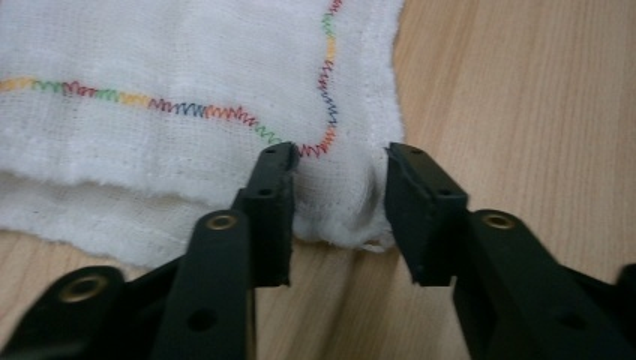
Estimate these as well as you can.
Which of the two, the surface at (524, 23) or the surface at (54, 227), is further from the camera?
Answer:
The surface at (524, 23).
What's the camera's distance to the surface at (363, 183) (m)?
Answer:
Approx. 0.10 m.
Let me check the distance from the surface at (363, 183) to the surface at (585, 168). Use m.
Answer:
Approx. 0.08 m.
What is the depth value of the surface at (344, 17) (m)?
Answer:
Approx. 0.14 m.
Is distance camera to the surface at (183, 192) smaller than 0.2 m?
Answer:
Yes.
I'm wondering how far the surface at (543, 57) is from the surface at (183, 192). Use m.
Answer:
Approx. 0.15 m.
